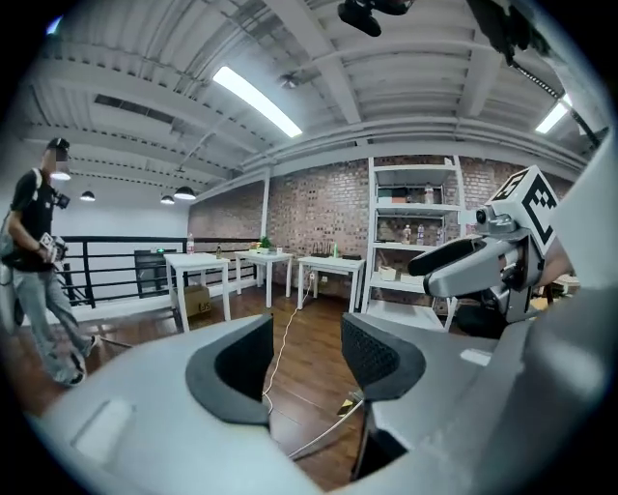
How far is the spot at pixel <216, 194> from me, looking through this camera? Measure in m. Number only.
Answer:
4.229
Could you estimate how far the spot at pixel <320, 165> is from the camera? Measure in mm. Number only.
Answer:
2471
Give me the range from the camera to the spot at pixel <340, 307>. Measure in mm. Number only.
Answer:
2097
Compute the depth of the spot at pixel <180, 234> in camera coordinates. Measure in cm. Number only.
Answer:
447.4
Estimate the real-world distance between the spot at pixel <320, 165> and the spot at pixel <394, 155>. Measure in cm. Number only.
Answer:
127.5
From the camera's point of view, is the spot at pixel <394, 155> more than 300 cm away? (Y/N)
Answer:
N
